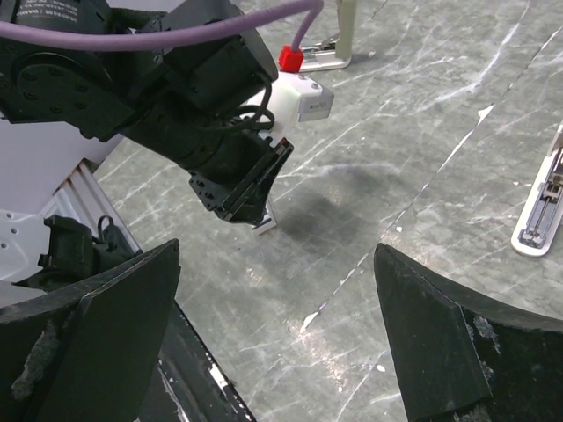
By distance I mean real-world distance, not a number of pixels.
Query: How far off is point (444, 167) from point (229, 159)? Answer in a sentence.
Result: That's roughly 23.7 centimetres.
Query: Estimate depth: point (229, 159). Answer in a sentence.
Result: Point (229, 159) sits about 30.0 centimetres away.
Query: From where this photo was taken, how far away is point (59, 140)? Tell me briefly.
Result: Close to 63.3 centimetres.
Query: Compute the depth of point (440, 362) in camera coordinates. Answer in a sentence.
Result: Point (440, 362) sits about 8.4 centimetres away.
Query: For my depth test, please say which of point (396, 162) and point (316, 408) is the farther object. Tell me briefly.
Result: Point (396, 162).
